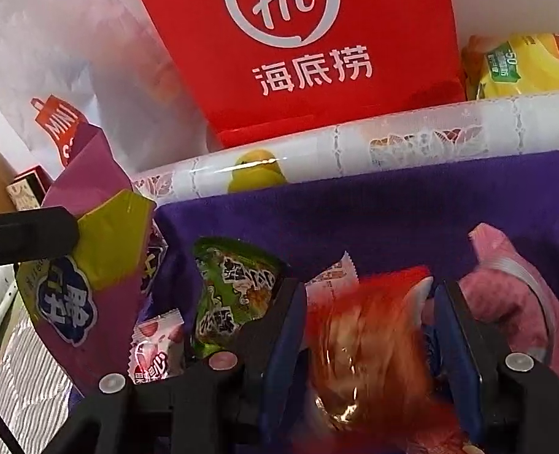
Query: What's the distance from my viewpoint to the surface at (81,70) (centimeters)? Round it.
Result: ~29 cm.
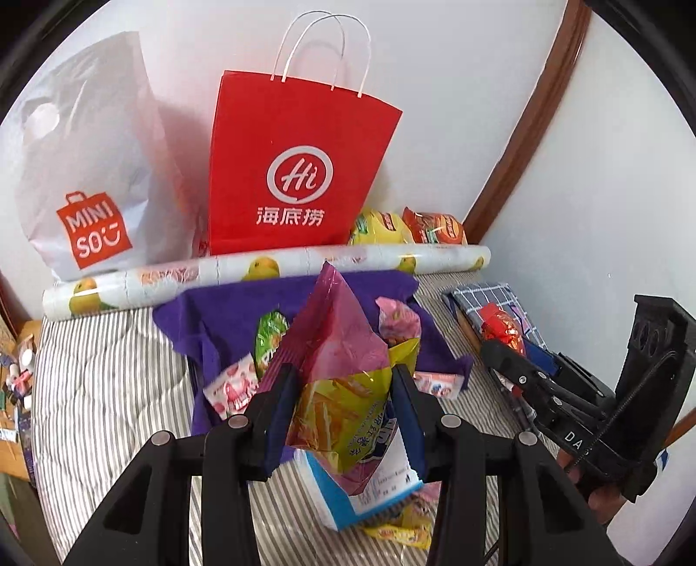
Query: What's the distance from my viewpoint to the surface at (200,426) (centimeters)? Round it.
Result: ~20 cm.
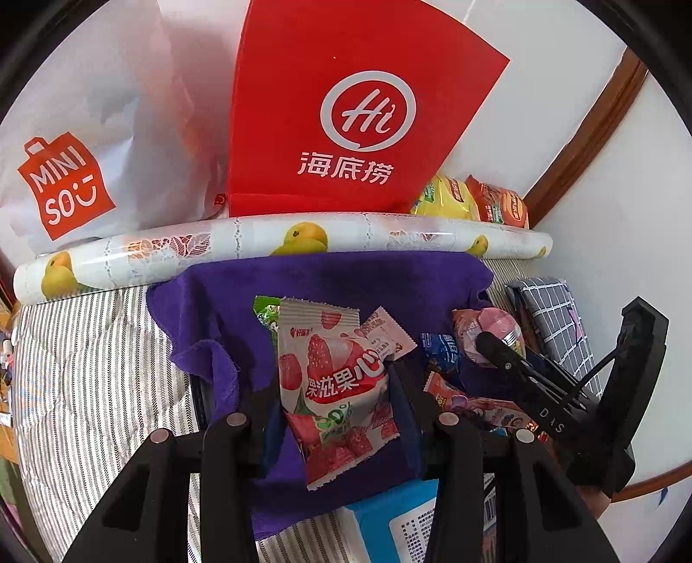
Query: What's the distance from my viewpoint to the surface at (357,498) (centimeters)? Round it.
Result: ~15 cm.
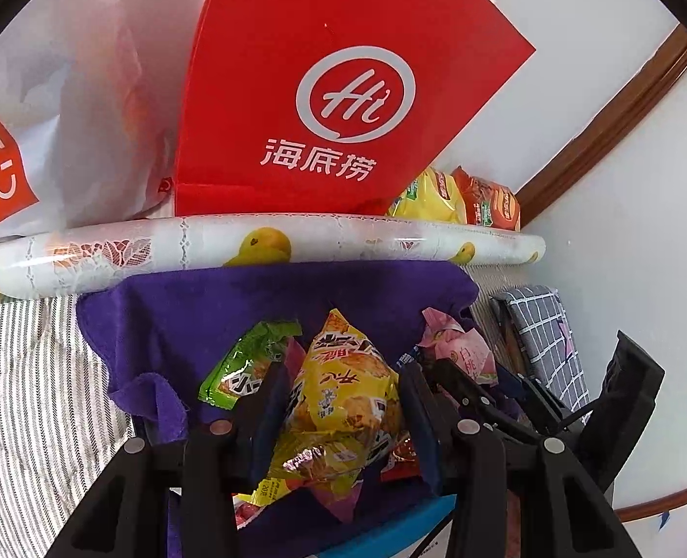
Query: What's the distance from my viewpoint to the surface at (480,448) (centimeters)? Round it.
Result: ~6 cm.
